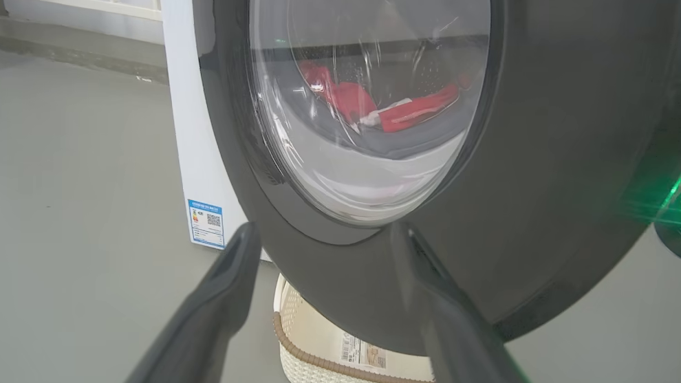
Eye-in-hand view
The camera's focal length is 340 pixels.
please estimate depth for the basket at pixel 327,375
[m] 0.473 metres
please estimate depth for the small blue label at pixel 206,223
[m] 0.613 metres
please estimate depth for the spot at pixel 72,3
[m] 1.093 metres
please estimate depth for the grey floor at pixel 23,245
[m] 0.571 metres
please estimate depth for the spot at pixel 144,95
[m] 1.075 metres
